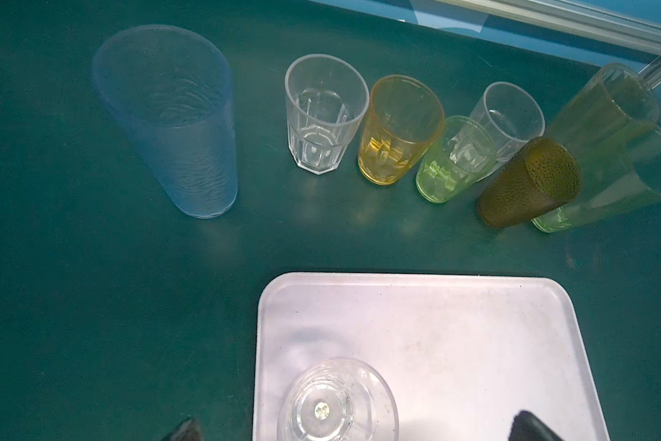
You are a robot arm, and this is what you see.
(1) What movement along the gripper's own three axes takes its tips to the pale blue tumbler?
A) left 14.2 cm, down 9.6 cm and forward 20.0 cm
B) right 14.2 cm, up 9.6 cm and forward 20.0 cm
C) left 14.2 cm, up 9.6 cm and forward 20.0 cm
D) right 14.2 cm, down 9.6 cm and forward 20.0 cm
Solution: C
(2) 12 cm forward along the gripper axis — would that still leave it short of the tray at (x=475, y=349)?
A) No
B) Yes
Solution: B
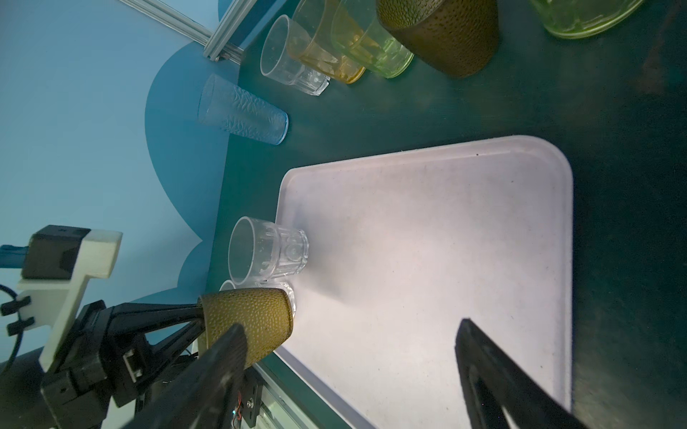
(3) What movement along the gripper's own three axes takes its tips to the pale blue tumbler?
A) left 18.1 cm, down 3.0 cm and forward 35.2 cm
B) right 18.1 cm, down 3.0 cm and forward 35.2 cm
C) left 18.1 cm, up 3.0 cm and forward 35.2 cm
D) right 18.1 cm, up 3.0 cm and forward 35.2 cm
Solution: C
(4) 20 cm forward along the gripper axis — would that still leave it short of the tray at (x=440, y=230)?
A) Yes
B) No
Solution: B
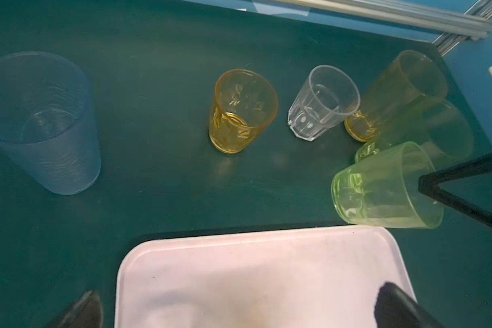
(5) What movement along the gripper's own three axes takes its tips to the pale blue tumbler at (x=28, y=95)?
A) left 18.4 cm, up 1.3 cm and forward 17.6 cm
B) right 18.4 cm, up 1.3 cm and forward 17.6 cm
Solution: A
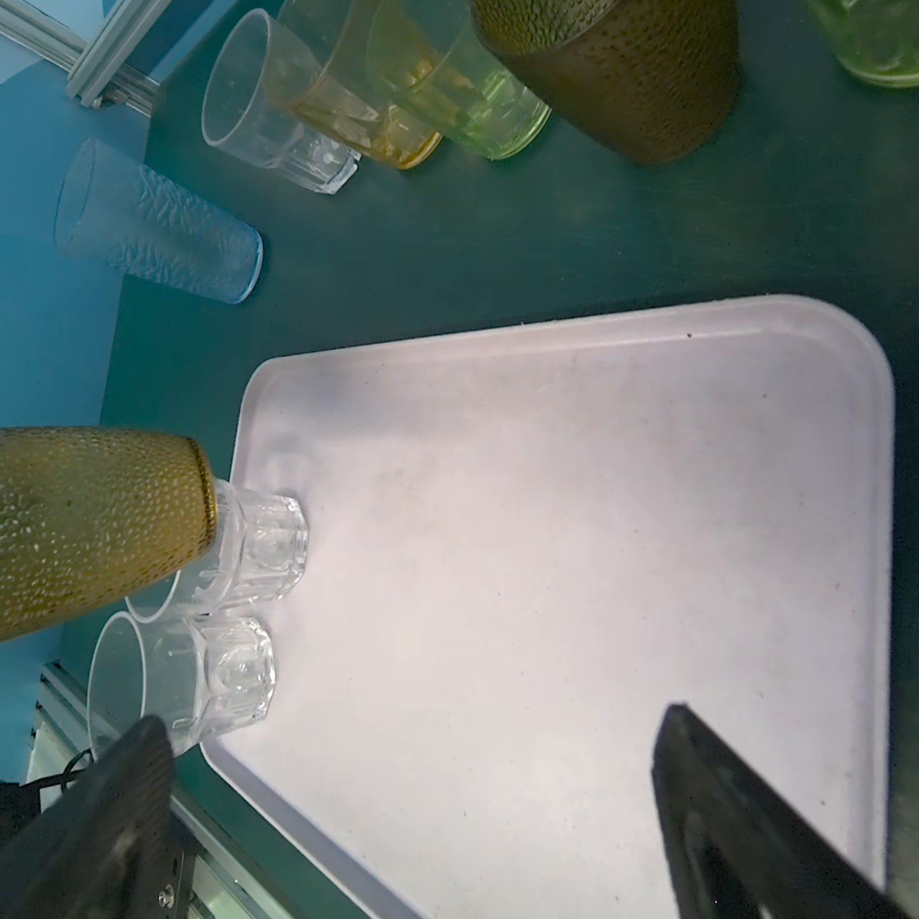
(6) What movement along the gripper's own three axes takes its tips to the pale blue tumbler?
A) left 18.3 cm, down 2.9 cm and forward 35.6 cm
B) left 18.3 cm, up 2.9 cm and forward 35.6 cm
C) right 18.3 cm, down 2.9 cm and forward 35.6 cm
D) right 18.3 cm, up 2.9 cm and forward 35.6 cm
Solution: B
